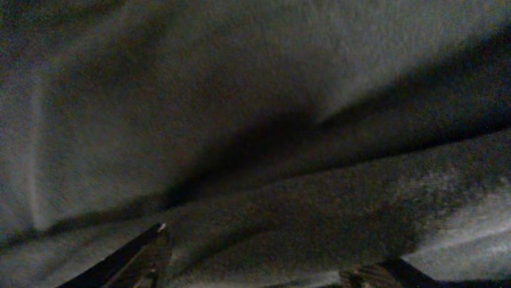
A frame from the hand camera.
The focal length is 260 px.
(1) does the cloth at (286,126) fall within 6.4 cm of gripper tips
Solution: yes
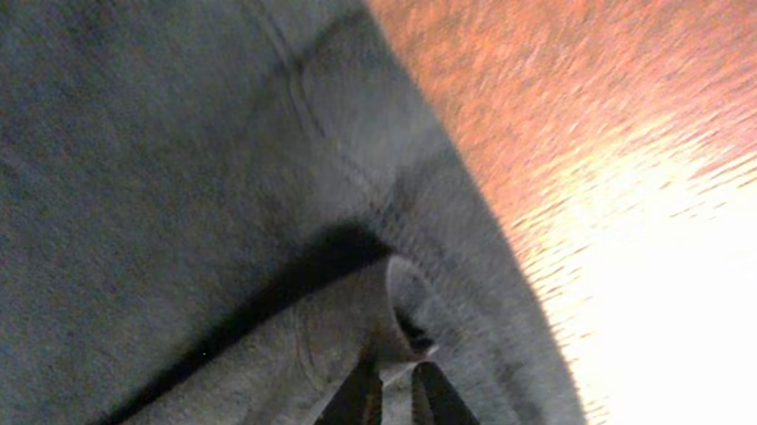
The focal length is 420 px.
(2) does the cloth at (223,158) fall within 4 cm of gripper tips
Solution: no
